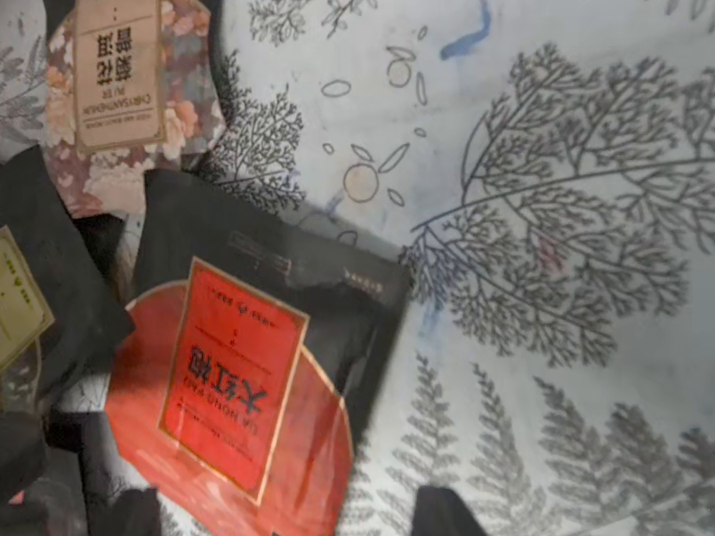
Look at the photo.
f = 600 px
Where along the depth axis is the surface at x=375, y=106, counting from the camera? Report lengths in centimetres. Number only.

14.0

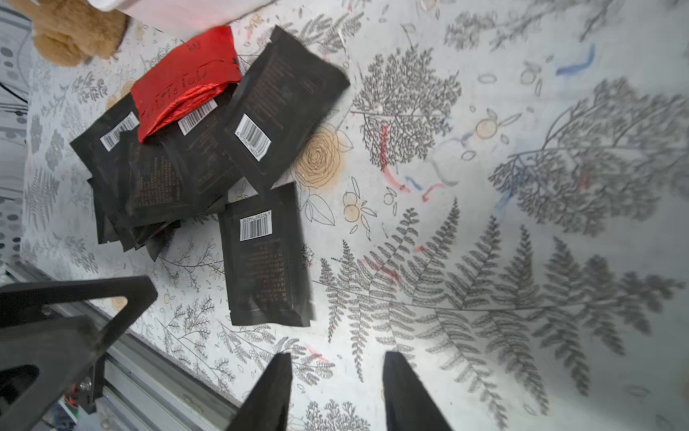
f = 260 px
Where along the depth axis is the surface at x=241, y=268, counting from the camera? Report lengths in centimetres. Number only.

19.9

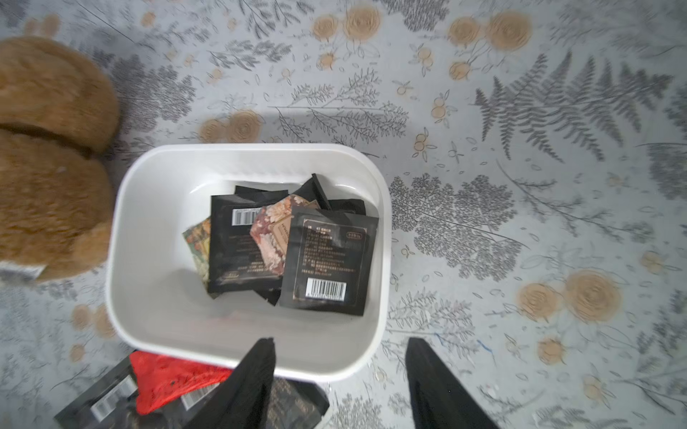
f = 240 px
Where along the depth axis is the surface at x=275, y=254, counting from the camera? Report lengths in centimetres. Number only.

22.8

